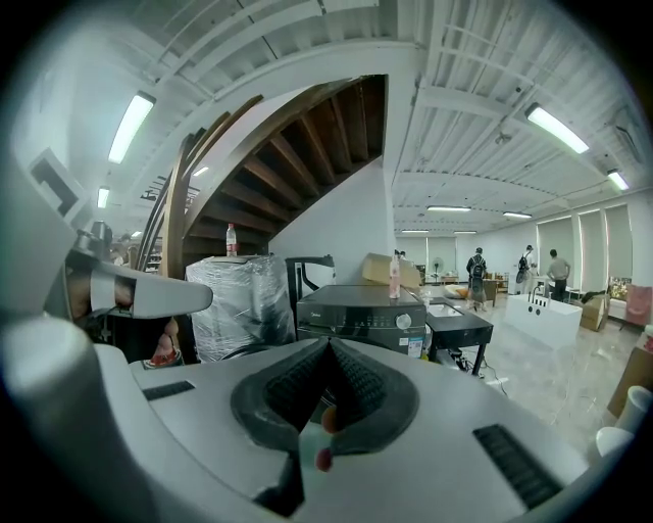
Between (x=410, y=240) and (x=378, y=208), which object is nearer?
(x=378, y=208)

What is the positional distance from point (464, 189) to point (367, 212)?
2.73 metres

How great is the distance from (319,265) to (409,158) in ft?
7.21

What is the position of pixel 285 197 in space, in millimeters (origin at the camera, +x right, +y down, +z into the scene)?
(-507, -748, 1638)

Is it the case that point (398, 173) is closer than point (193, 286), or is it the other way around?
point (193, 286)

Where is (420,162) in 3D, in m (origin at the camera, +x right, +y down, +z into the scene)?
(1.507, -1.664, 2.071)

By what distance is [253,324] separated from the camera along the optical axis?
0.83 meters

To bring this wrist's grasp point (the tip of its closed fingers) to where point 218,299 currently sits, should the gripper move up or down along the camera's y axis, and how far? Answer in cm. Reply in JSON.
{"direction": "down", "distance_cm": 16.8}

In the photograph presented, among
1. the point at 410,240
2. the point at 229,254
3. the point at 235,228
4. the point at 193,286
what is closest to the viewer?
the point at 193,286

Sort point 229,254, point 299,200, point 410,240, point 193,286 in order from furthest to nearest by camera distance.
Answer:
point 410,240 → point 299,200 → point 229,254 → point 193,286

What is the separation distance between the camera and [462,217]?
3907 mm

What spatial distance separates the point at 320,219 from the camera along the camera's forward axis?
2.09 m

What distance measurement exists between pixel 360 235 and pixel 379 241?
0.26 metres

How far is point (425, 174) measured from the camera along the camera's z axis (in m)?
2.38

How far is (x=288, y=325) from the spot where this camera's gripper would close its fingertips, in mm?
1136

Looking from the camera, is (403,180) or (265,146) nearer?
(265,146)

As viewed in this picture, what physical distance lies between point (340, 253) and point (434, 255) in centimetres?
399.6

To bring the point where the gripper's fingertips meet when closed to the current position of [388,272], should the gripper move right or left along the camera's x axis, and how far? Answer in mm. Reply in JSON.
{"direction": "right", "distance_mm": 559}

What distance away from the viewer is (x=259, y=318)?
85.8cm

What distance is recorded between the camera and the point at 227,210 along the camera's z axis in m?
1.32

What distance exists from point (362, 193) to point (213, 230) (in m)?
1.89

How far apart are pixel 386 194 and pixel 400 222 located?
8.235 feet

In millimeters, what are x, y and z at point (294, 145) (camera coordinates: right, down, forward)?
(-321, -1070, 1183)

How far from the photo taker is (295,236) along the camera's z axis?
7.096 feet

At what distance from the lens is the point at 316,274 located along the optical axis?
1.62 metres

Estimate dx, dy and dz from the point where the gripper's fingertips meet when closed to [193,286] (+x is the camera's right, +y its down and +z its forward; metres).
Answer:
(-0.112, -0.033, 0.001)

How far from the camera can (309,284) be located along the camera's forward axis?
1.61 meters
